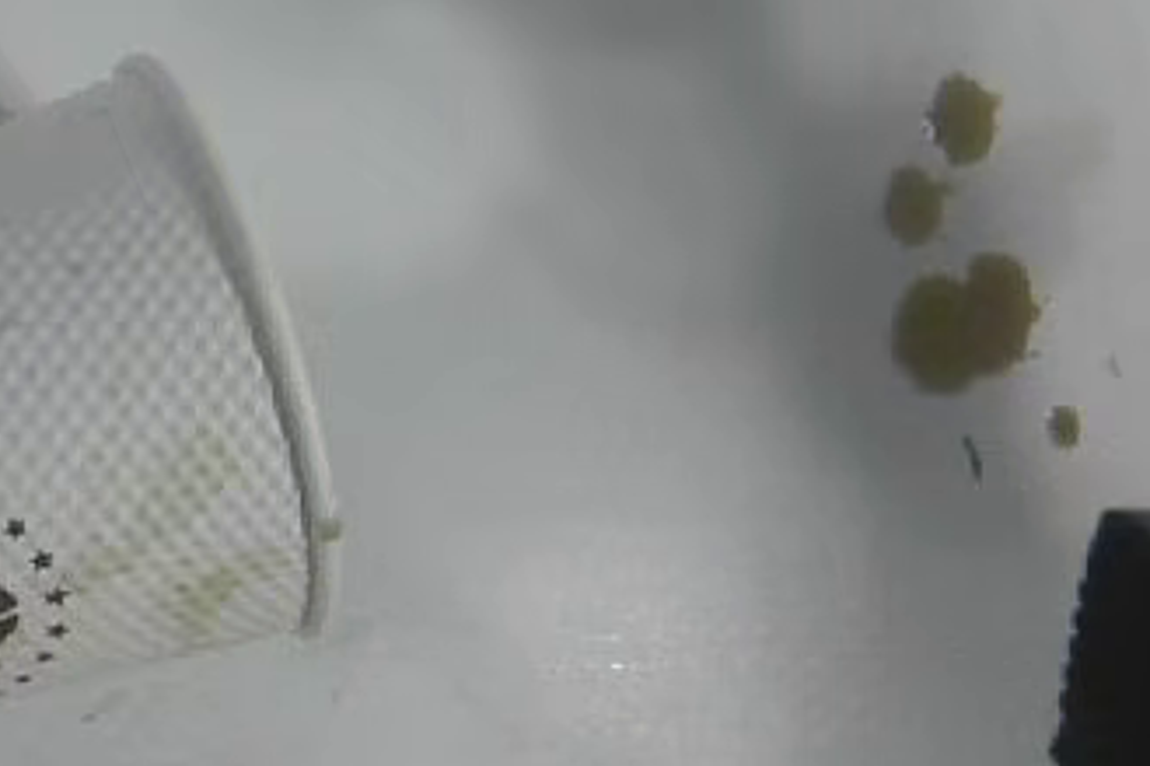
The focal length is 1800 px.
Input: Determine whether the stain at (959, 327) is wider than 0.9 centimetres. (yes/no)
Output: yes
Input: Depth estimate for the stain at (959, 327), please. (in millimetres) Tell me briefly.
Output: Looking through the camera, the stain at (959, 327) is about 342 millimetres away.
